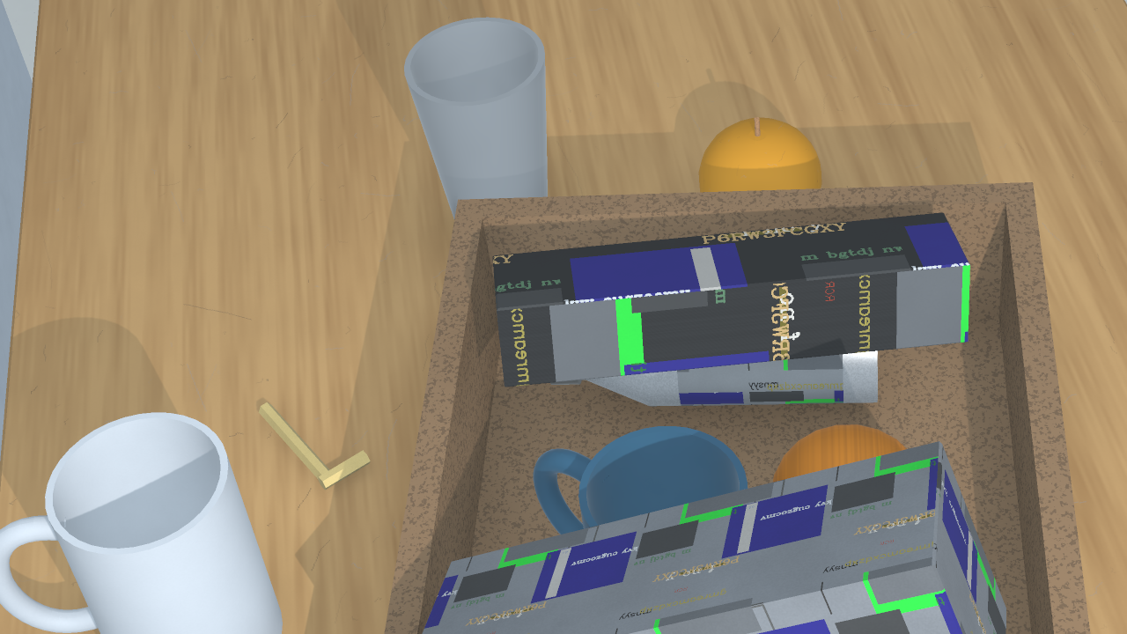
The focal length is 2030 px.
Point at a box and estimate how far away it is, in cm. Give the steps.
Position in the image: (731, 298)
Edge pixels: (497, 321), (969, 275)
Apparent span = sqrt((969 - 497)^2 + (321 - 275)^2) = 474 px
Physical span ≈ 19.6 cm
Distance = focal length * physical span / apparent span = 2030 * 19.6 / 474 = 83.9 cm
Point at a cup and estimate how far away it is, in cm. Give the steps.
Position in the image: (488, 129)
Edge pixels: (422, 127), (545, 99)
Apparent span = sqrt((545 - 422)^2 + (127 - 99)^2) = 126 px
Physical span ≈ 6.0 cm
Distance = focal length * physical span / apparent span = 2030 * 6.0 / 126 = 96.7 cm
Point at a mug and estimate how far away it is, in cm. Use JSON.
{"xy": [139, 505], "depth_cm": 85.1}
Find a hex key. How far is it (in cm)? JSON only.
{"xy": [309, 454], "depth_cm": 92.7}
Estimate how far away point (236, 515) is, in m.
0.80
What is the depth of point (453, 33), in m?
0.99
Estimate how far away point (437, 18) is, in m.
1.16
